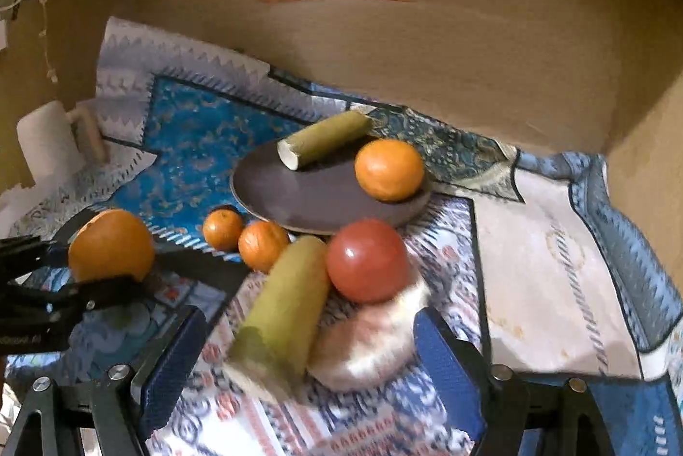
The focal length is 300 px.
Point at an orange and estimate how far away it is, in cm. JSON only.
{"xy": [388, 167], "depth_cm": 24.1}
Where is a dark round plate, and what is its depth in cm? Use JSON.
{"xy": [320, 198], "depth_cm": 28.0}
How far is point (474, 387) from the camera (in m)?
0.062
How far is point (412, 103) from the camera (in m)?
0.357
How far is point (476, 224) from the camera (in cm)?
24.8
